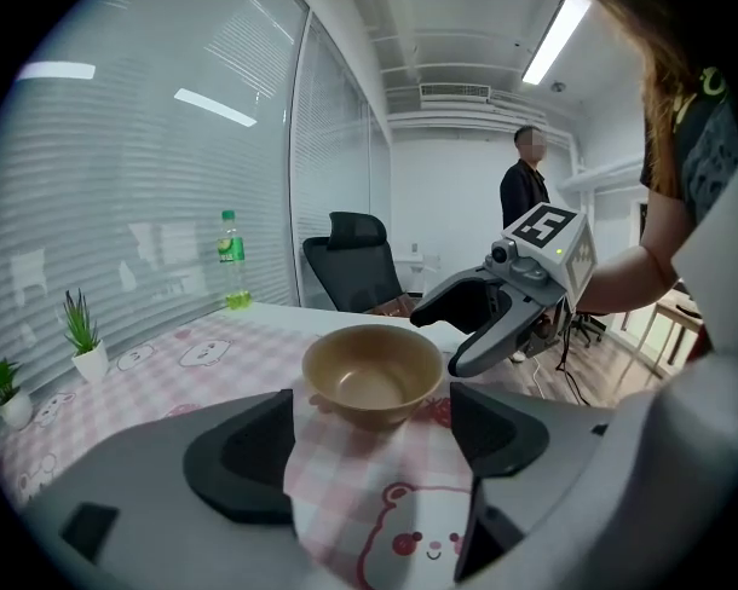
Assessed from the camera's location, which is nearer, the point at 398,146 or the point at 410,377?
the point at 410,377

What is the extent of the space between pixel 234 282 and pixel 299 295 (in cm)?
34.9

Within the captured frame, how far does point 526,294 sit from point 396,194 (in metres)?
2.847

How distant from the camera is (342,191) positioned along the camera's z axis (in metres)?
1.048

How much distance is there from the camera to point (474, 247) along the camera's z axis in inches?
96.11

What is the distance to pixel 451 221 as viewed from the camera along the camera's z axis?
243.6 cm

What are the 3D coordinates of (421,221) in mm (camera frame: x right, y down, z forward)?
(782, -1094, 2539)

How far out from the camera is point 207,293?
1.244 ft

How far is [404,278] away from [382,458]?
2439mm

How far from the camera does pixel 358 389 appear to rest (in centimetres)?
16.9

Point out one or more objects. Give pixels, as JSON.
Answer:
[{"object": "person", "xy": [526, 183]}]

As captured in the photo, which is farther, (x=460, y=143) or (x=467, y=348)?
(x=460, y=143)

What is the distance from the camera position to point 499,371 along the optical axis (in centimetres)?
18.5

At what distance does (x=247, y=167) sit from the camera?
0.429 m

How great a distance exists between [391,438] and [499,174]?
11.035 ft

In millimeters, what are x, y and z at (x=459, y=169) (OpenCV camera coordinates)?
(1334, -1867, 2220)

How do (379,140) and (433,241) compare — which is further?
(433,241)

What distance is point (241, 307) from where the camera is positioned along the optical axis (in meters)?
0.407
